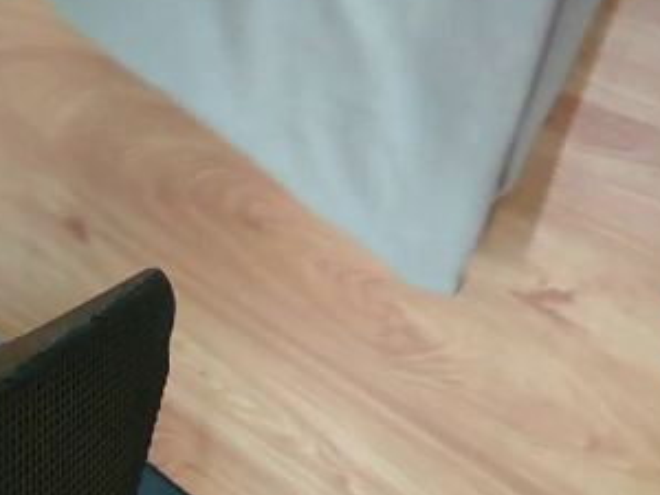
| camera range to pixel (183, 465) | 0.455 metres |
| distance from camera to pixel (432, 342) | 0.317 metres |
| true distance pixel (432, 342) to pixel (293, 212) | 0.076 metres |
